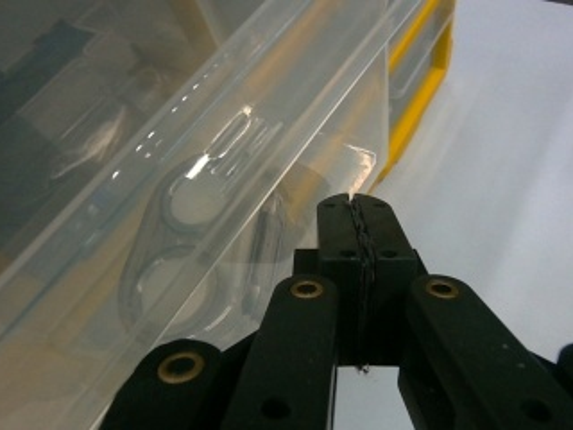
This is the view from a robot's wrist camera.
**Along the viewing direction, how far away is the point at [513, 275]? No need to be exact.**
0.31 meters.

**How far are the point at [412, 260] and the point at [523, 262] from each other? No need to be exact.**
0.29 meters.

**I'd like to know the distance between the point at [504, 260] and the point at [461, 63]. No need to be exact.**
0.24 meters.

